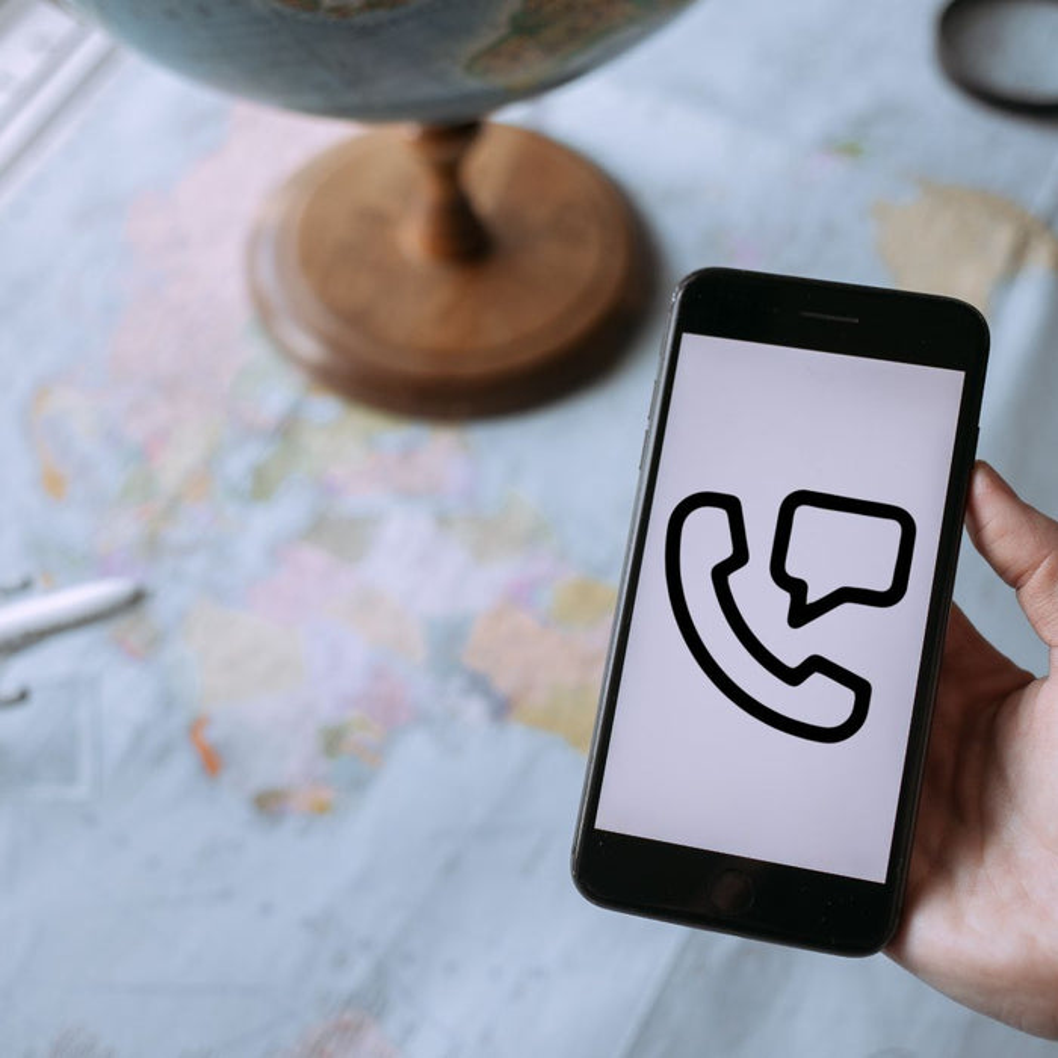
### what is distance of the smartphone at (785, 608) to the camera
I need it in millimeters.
490

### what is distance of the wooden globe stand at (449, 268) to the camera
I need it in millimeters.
659

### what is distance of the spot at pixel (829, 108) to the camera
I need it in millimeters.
703

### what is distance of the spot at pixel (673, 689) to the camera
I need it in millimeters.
490

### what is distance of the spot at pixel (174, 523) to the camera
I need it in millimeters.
615

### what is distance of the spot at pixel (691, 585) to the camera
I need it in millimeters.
492

